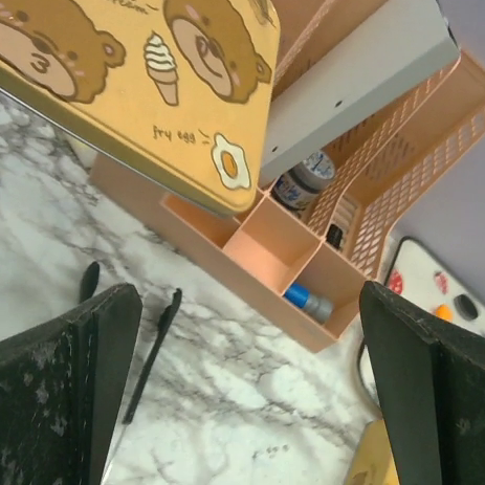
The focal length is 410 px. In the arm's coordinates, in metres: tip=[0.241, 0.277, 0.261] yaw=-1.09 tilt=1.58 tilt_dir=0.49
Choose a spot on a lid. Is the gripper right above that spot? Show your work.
Lid: pixel (156, 72)
Where the gripper would land: (91, 448)
Gap right in the image ≈ -0.053 m, ignoring height (the point only appears right of the landing spot because of the viewpoint)
Gap up in the image ≈ 0.117 m
Image right, in the arm's axes = (cos(yaw), sin(yaw)) = (cos(-1.09), sin(-1.09)) = (0.462, -0.887)
Image up, in the arm's axes = (-sin(yaw), cos(yaw)) = (0.887, 0.462)
Move = gap right · image right + gap up · image up = -0.053 · (0.462, -0.887) + 0.117 · (0.887, 0.462) = (0.079, 0.101) m
New position = tip + move = (0.241, 0.277) + (0.079, 0.101) = (0.320, 0.378) m
Distance to move = √(0.079² + 0.101²) = 0.128 m
Lined up (within 0.02 m)? 0.128 ≥ 0.02, so no
